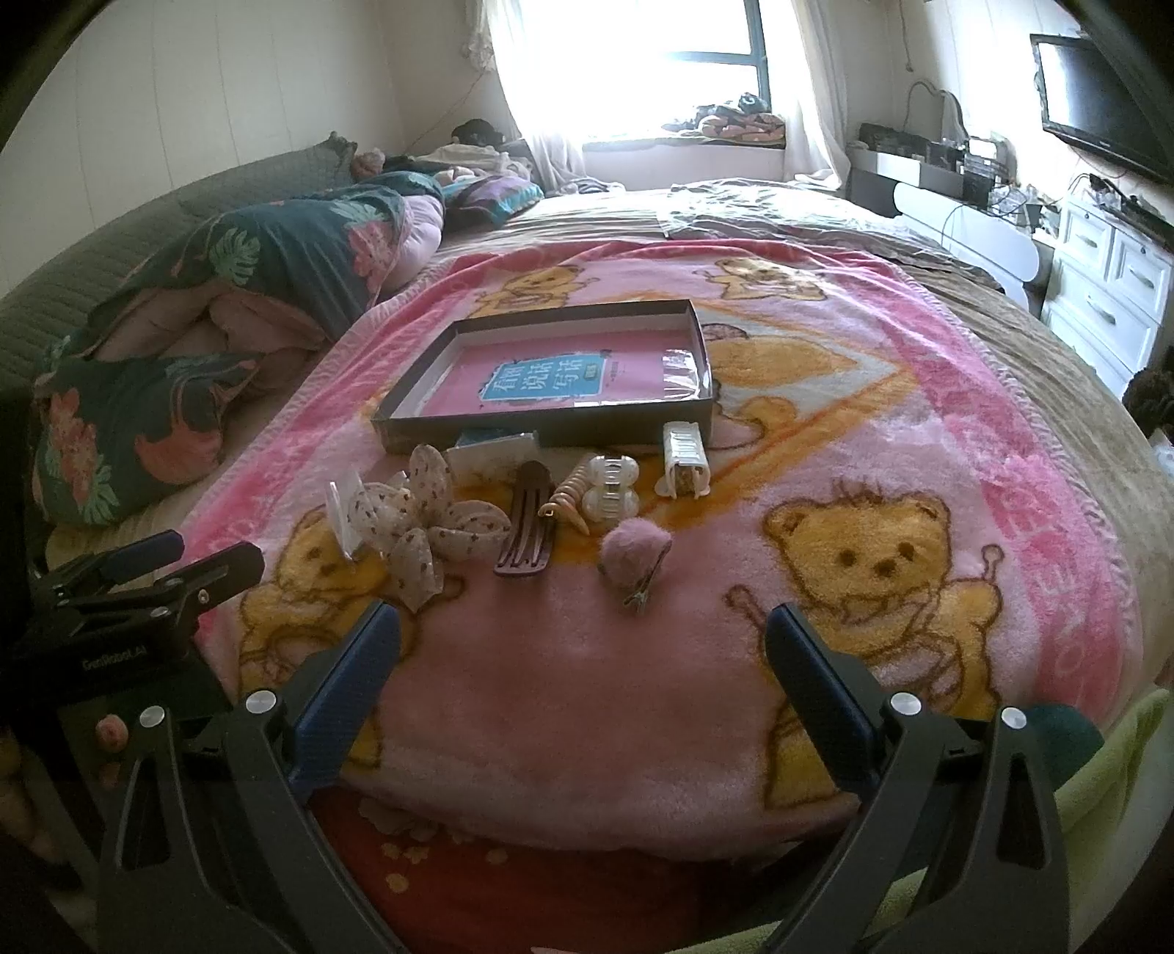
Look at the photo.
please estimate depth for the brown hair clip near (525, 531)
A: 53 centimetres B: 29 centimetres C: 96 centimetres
B
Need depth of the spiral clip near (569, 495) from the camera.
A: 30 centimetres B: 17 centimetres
A
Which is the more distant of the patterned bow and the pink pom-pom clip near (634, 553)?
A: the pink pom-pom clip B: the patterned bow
B
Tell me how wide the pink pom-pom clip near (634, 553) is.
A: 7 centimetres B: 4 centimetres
B
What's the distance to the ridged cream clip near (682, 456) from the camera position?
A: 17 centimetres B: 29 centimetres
B
